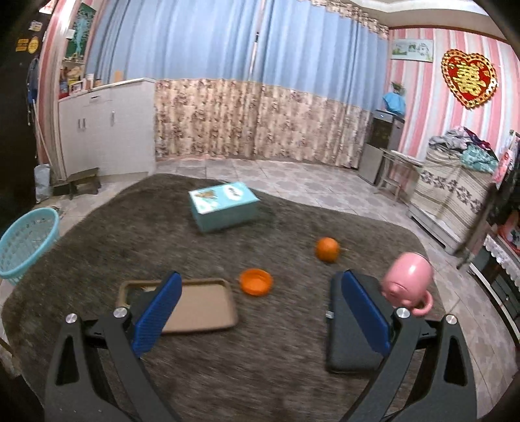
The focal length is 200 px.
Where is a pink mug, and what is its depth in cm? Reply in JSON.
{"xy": [408, 284], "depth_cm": 20.8}
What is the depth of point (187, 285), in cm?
24.0
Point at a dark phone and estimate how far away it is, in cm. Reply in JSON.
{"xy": [351, 351], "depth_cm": 16.7}
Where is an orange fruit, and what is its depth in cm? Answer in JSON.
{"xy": [326, 250], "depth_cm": 30.4}
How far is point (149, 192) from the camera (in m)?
0.406
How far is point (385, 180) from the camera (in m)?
2.160
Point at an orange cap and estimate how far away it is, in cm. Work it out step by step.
Location: (256, 282)
Endpoints: (239, 277), (272, 287)
Apparent size = sqrt((272 - 239)**2 + (287 - 277)**2) = 34 px
Actual size ~ 4.6 cm
Depth = focal length * actual size / apparent size = 200 * 4.6 / 34 = 27.1 cm
